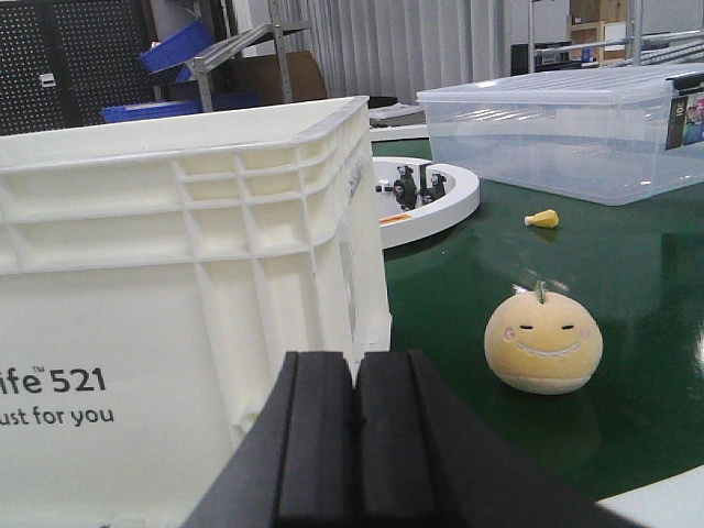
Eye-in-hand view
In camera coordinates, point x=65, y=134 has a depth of 20 inches.
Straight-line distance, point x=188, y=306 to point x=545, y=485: 9 inches.
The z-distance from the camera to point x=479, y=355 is 19 inches.
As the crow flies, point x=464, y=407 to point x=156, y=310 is 8 inches.
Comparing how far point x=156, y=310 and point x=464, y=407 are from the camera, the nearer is point x=464, y=407.
